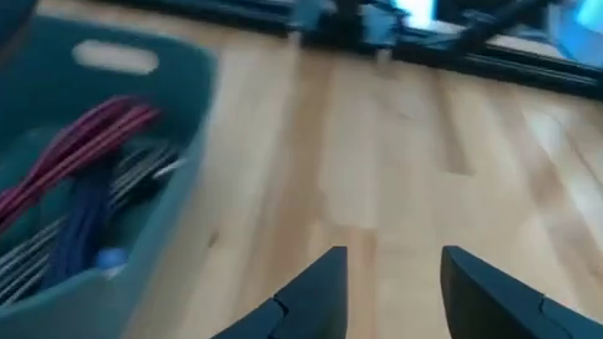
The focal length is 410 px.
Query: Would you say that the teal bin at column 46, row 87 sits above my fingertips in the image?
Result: yes
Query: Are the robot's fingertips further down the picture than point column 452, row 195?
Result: yes
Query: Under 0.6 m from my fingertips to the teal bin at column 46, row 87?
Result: yes
